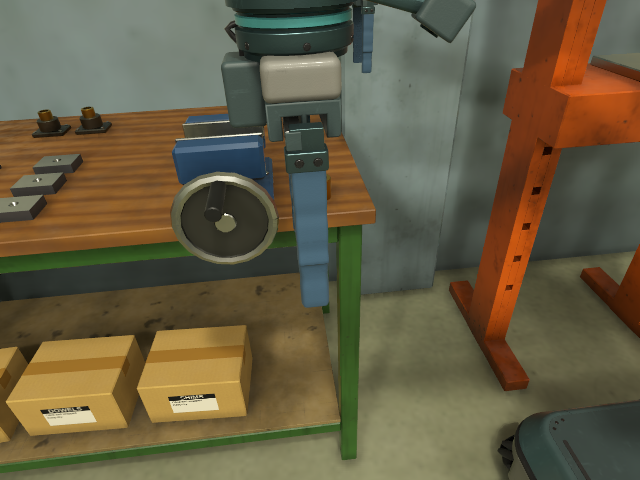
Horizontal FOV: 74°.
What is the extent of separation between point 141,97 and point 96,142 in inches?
15.26

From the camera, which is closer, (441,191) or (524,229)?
(524,229)

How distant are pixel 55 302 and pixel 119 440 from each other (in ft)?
2.335

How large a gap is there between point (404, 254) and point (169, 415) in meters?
1.045

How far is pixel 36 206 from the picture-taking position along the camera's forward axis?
0.784 metres

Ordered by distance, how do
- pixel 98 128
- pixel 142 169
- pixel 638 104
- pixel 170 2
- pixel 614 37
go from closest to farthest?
pixel 142 169 → pixel 638 104 → pixel 98 128 → pixel 170 2 → pixel 614 37

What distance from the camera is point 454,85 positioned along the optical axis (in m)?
1.377

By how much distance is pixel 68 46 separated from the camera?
4.262 ft

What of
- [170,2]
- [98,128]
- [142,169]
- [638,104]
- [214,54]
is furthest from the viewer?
[214,54]

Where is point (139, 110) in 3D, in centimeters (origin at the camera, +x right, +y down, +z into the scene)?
(-60.5, -43.4, 142.7)

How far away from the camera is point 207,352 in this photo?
116.0 cm

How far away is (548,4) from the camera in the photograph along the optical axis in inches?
40.18

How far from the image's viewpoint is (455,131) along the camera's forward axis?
1474 mm

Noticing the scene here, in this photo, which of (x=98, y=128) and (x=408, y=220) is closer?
(x=98, y=128)

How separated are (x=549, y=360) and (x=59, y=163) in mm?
1630

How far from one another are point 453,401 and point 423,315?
0.401 m

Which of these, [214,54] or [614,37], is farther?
[614,37]

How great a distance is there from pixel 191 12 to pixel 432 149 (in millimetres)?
890

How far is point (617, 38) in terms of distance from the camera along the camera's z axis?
147.0cm

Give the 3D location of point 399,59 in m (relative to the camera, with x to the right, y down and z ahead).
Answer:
(0.245, -0.557, 1.313)

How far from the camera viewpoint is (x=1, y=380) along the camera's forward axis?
1119 mm

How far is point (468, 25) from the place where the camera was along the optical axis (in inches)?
50.40

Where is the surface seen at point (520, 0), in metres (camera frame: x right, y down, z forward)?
(0.644, -0.770, 1.368)
